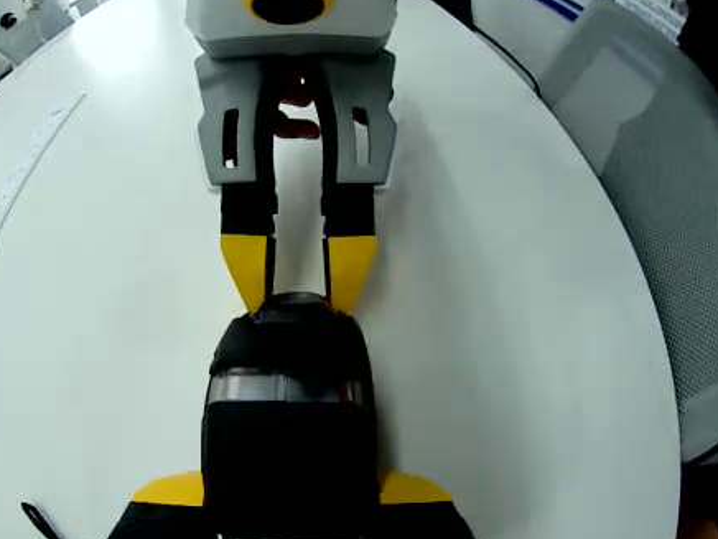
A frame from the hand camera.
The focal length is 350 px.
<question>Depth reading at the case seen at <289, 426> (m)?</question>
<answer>0.069 metres.</answer>
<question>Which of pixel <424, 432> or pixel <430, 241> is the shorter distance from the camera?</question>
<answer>Pixel <424, 432>.</answer>
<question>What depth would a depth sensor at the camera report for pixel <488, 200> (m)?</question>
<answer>0.233 metres.</answer>
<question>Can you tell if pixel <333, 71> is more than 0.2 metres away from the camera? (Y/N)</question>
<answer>N.</answer>
